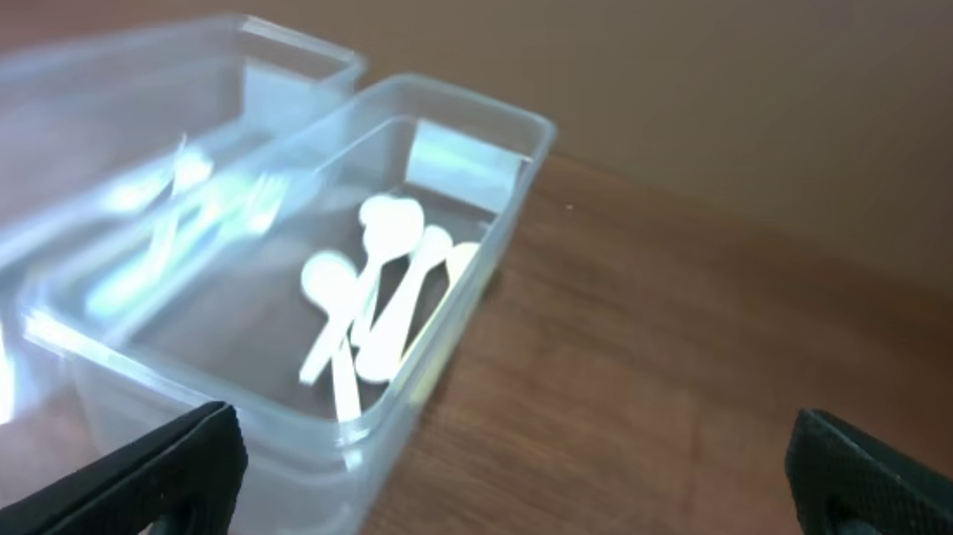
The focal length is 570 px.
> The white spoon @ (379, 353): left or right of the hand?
left
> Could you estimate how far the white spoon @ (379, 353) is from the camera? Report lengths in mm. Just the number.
314
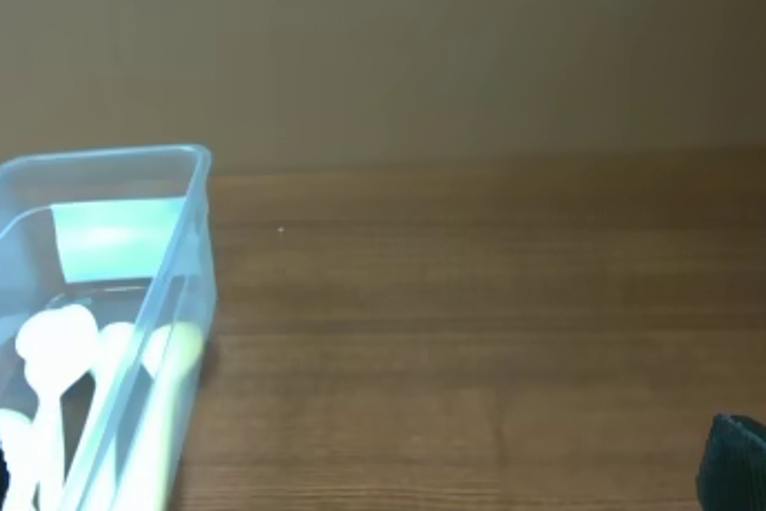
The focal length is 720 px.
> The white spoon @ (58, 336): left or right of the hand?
left
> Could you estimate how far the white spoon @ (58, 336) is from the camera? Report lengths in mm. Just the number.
403
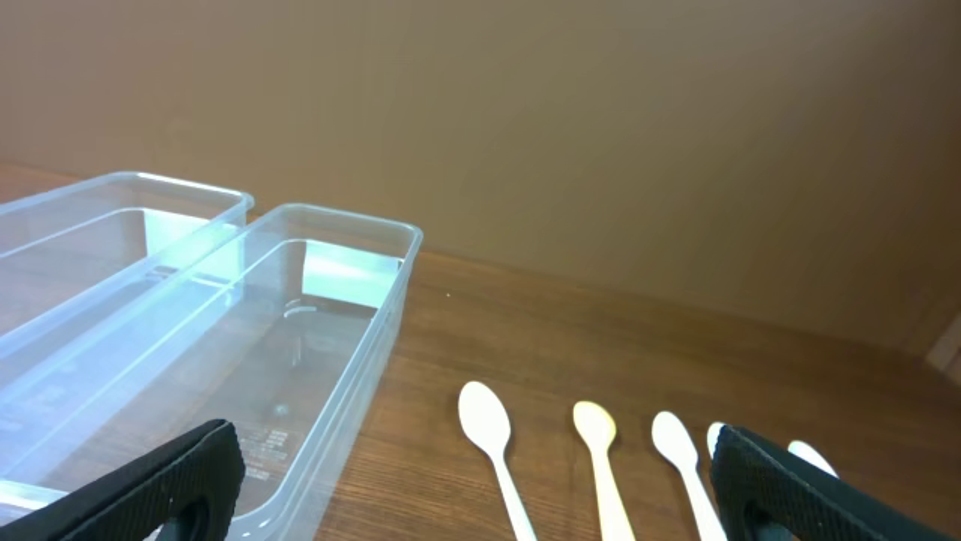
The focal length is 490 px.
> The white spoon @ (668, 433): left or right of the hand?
right
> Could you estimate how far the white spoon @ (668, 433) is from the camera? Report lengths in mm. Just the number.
380
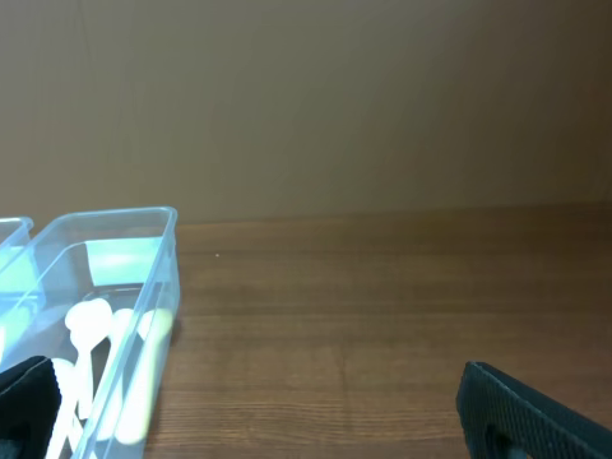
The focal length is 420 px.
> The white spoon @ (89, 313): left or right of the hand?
left
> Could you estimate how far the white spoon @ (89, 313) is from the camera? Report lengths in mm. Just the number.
408
